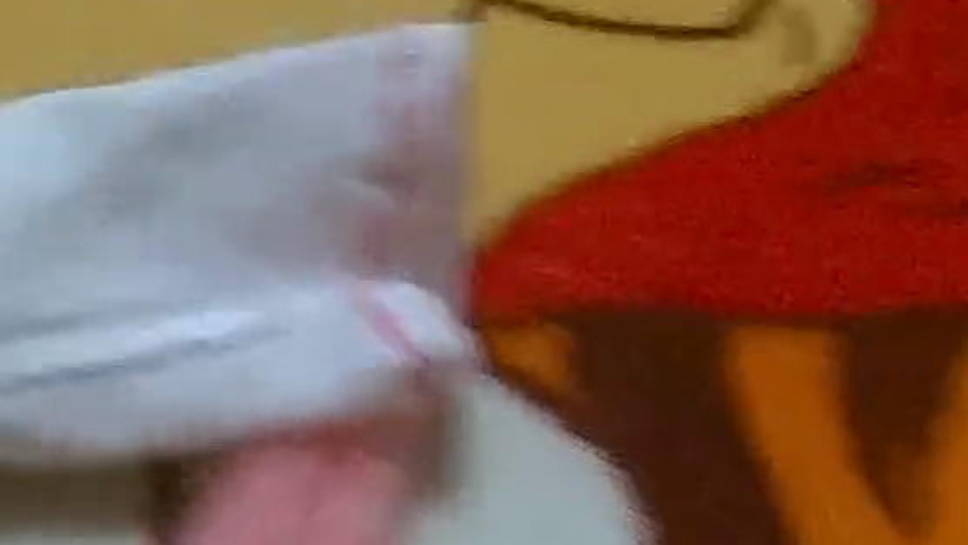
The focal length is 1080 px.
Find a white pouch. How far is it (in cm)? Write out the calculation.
Pixel: (197, 258)
Endpoints: (57, 93), (128, 458)
Size in pixels = sqrt((128 - 57)^2 + (458 - 93)^2) = 372 px
Real size ≈ 5.5 cm
Distance = focal length * real size / size in pixels = 1080 * 5.5 / 372 = 16.0 cm
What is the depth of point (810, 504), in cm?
17.9
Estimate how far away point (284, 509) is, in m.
0.174
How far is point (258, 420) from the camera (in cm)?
15.7
